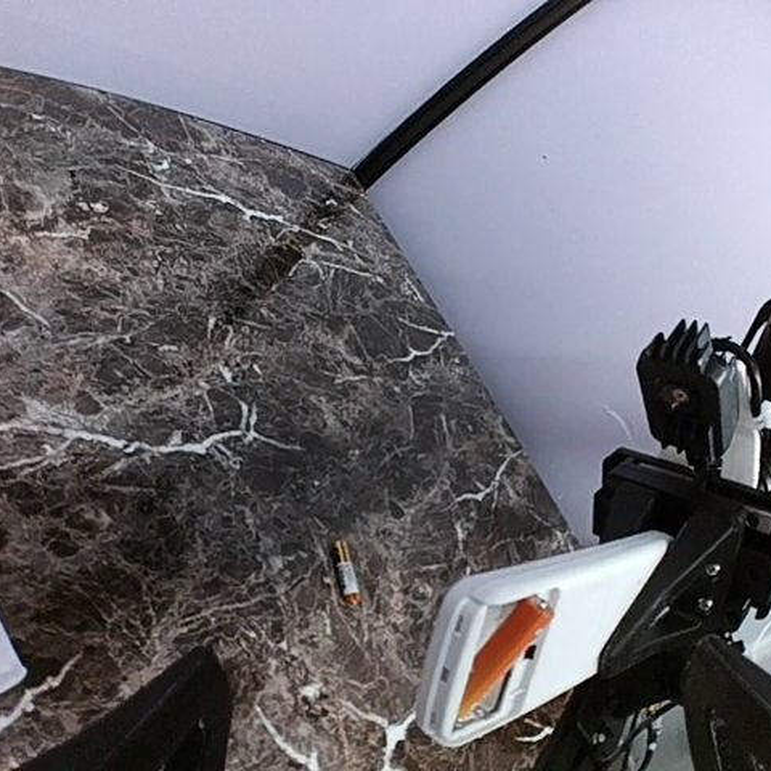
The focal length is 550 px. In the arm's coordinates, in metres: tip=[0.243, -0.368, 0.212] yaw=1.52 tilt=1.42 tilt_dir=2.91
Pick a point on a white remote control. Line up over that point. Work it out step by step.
White remote control: at (564, 617)
Spot straight below the gripper: (117, 754)
Error right in the image: about 0.062 m
Error up in the image: about 0.041 m
Image right, in the arm's axes = (cos(yaw), sin(yaw)) = (cos(1.52), sin(1.52)) = (0.051, 0.999)
Image up, in the arm's axes = (-sin(yaw), cos(yaw)) = (-0.999, 0.051)
Move = error right * image right + error up * image up = 0.062 * (0.051, 0.999) + 0.041 * (-0.999, 0.051) = (-0.038, 0.064) m
Goal = tip + move = (0.243, -0.368) + (-0.038, 0.064) = (0.205, -0.304) m
Length of the move = sqrt((-0.038)^2 + 0.064^2) = 0.074 m
Already lined up (within 0.02 m)? 0.074 >= 0.02, so no
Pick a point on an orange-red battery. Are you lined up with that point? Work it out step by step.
Orange-red battery: at (508, 656)
Spot straight below the gripper: (117, 754)
Error right in the image: about 0.043 m
Error up in the image: about 0.025 m
Image right, in the arm's axes = (cos(yaw), sin(yaw)) = (cos(1.52), sin(1.52)) = (0.051, 0.999)
Image up, in the arm's axes = (-sin(yaw), cos(yaw)) = (-0.999, 0.051)
Move = error right * image right + error up * image up = 0.043 * (0.051, 0.999) + 0.025 * (-0.999, 0.051) = (-0.023, 0.044) m
Goal = tip + move = (0.243, -0.368) + (-0.023, 0.044) = (0.220, -0.324) m
Length of the move = sqrt((-0.023)^2 + 0.044^2) = 0.050 m
Lined up (within 0.02 m)? 0.050 >= 0.02, so no
